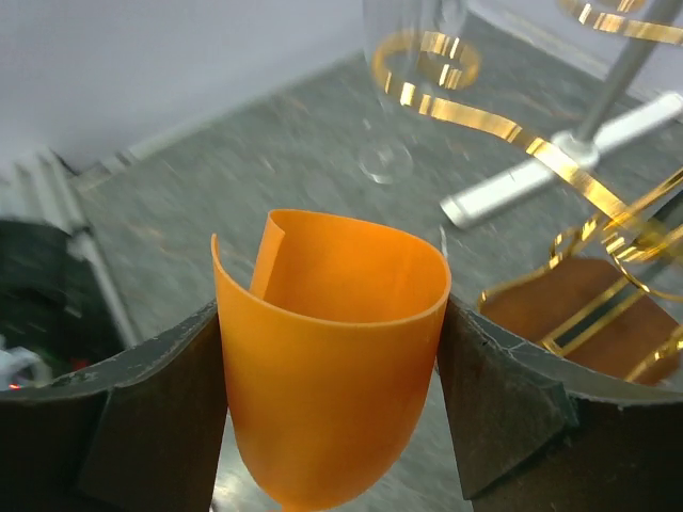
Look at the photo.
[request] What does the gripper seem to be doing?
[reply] Holding a curled orange sheet
[request] Measured from the camera, is the spot near column 331, row 363 farther than point column 362, row 116? Write 1 for yes and 0 for no.
[reply] 0
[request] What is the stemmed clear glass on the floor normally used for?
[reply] Holding drinks
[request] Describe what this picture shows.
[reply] A curled orange piece of flexible material sits between two dark gripper fingers above a grey marbled surface, with a clear stemmed glass and a curly gold metal stand nearby.
